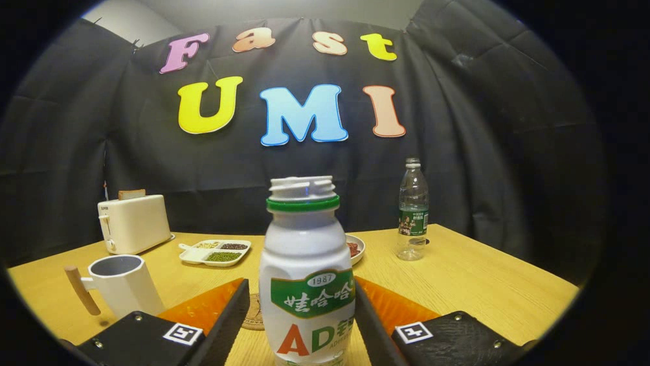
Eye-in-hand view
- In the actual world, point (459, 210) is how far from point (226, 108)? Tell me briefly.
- Going straight from point (459, 210) to point (226, 108) covers 1.057m.
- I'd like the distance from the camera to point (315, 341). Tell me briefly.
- The distance between the lens and point (315, 341) is 0.092m.
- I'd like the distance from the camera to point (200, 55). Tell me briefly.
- Point (200, 55) appears at a camera distance of 0.699m.
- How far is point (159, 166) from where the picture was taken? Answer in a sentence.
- The distance between the camera and point (159, 166) comes out to 0.656m.
